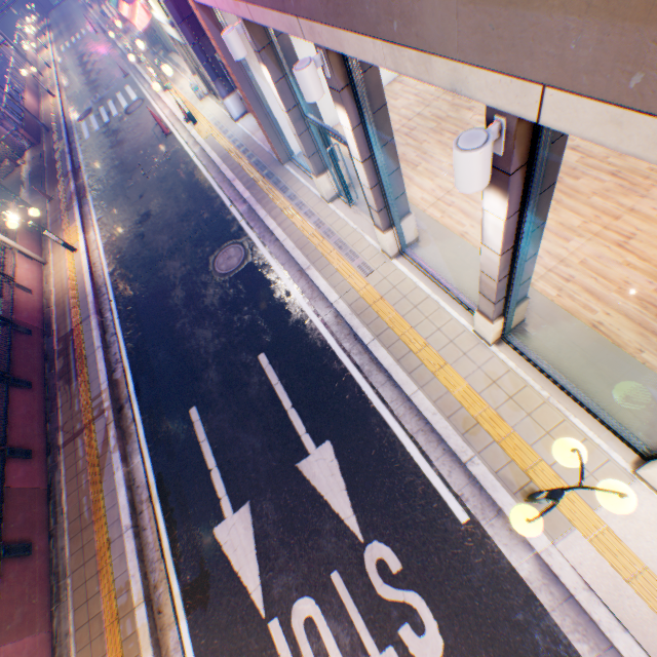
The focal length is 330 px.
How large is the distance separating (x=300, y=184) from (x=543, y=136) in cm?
830

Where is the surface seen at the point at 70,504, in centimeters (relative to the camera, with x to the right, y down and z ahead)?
(-609, 416, 775)

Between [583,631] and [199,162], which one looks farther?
[199,162]

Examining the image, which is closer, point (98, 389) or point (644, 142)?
point (644, 142)

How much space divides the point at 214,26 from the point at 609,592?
12534mm

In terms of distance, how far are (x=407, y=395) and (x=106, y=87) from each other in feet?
101

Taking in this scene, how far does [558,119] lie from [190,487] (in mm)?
8176

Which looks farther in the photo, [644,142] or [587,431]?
[587,431]

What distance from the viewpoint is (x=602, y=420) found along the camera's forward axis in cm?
479

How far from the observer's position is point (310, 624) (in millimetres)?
5215

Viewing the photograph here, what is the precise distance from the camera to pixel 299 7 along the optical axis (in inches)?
153

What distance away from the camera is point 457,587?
477 centimetres

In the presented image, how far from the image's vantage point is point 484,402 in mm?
5512

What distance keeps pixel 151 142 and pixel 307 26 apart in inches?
621

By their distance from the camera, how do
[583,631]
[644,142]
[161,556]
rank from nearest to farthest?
[644,142]
[583,631]
[161,556]

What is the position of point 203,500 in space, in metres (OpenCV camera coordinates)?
(-2.59, 3.56, 6.81)

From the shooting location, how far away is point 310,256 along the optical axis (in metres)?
8.49

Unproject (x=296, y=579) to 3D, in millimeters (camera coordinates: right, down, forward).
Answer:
(-548, 4253, 5566)

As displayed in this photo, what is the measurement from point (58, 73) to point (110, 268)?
34805 mm

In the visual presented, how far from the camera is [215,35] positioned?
776 cm

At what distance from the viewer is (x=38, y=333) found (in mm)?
11156

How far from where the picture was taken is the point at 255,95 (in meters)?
9.00

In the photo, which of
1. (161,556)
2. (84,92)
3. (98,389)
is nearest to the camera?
(161,556)
